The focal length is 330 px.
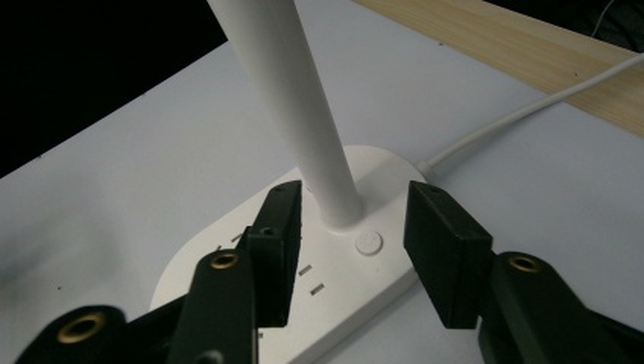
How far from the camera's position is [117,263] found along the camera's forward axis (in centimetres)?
25.7

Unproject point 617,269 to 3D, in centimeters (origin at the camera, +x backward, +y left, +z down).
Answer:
(-16.7, -15.1, 4.5)

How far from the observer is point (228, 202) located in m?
0.260

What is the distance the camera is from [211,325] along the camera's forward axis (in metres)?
0.053

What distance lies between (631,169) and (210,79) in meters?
0.365

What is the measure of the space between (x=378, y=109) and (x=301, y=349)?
0.189m

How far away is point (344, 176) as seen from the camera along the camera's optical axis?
0.155 meters

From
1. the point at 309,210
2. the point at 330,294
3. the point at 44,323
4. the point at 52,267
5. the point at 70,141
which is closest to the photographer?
the point at 330,294

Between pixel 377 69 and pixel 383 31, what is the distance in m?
0.057

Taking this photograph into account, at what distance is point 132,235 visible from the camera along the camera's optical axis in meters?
0.268

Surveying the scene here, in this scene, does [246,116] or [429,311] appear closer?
[429,311]

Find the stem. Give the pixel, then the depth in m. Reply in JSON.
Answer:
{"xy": [295, 99], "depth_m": 0.113}

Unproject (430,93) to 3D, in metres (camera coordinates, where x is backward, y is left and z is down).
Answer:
(-0.266, -0.088, -0.072)

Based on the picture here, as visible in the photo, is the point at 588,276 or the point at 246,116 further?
the point at 246,116

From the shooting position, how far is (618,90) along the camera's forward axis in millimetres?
230

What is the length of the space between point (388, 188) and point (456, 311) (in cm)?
12.2

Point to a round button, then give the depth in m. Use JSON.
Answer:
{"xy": [368, 244], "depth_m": 0.176}

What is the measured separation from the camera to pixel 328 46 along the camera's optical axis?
0.337 meters

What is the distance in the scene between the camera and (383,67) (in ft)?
0.979
